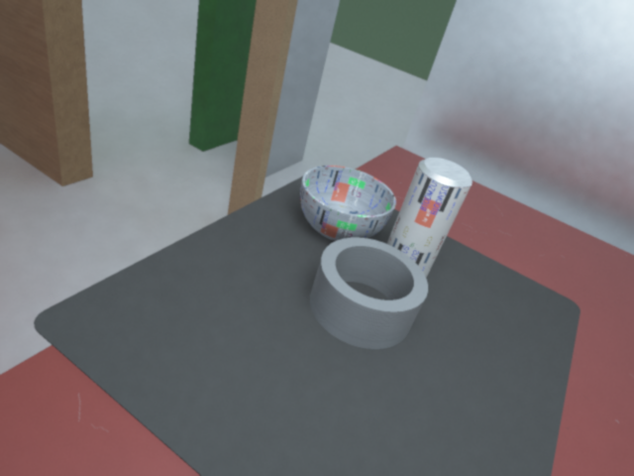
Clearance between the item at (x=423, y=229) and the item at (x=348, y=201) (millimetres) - 17 mm
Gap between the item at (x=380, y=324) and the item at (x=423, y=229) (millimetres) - 6 mm
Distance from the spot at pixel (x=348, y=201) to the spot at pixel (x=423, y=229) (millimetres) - 158 mm
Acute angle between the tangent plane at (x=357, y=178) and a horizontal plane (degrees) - 86 degrees
